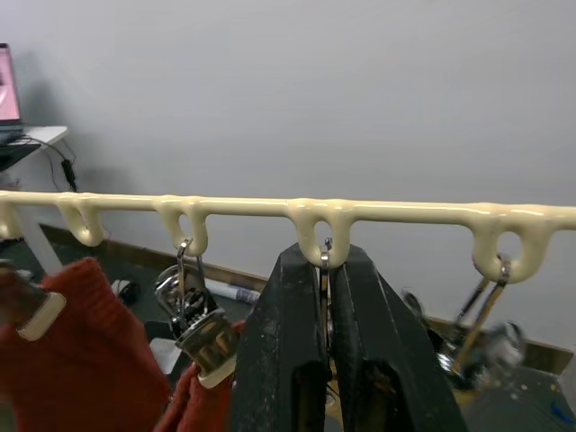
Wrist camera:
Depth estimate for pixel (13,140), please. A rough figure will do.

In this image, the depth of pixel (13,140) is roughly 88 centimetres.

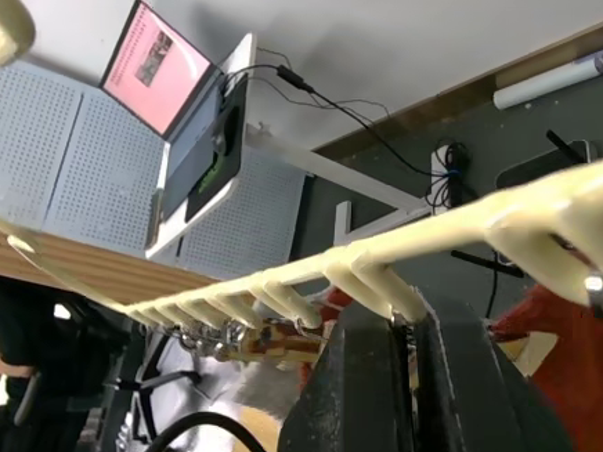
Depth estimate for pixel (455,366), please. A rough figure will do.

In this image, the depth of pixel (455,366) is roughly 7 centimetres.

